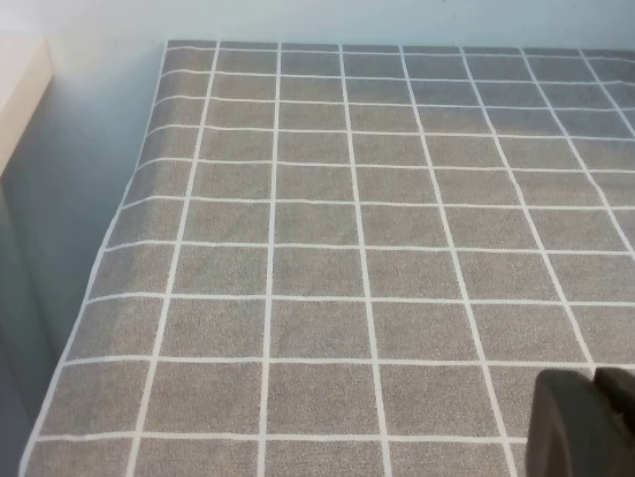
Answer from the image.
So how far is point (x=606, y=313) from point (x=222, y=357)?
[A] 63.3 cm
[B] 10.3 cm
[C] 34.6 cm
[D] 18.9 cm
[D] 18.9 cm
What's the depth to point (x=215, y=169)?
[A] 20.4 cm
[B] 42.5 cm
[B] 42.5 cm
Is it point (x=113, y=464) or point (x=222, y=357) that's closer to the camera?
[A] point (x=222, y=357)
[B] point (x=113, y=464)
[B] point (x=113, y=464)
Point (x=606, y=313) is how far from the camera?
[A] 34.5 cm
[B] 18.0 cm
[C] 9.3 cm
[D] 66.4 cm
[A] 34.5 cm
Work out how far point (x=589, y=415) is from the camera's viewpoint.
[A] 9.3 cm
[B] 39.6 cm
[C] 81.6 cm
[D] 19.2 cm
[A] 9.3 cm
In this picture, how far from the camera is point (x=293, y=146)?
[A] 20.8 cm
[B] 45.0 cm
[B] 45.0 cm
Does point (x=616, y=19) fall at a range of less than 34 cm from the camera?
[A] No
[B] Yes
[A] No
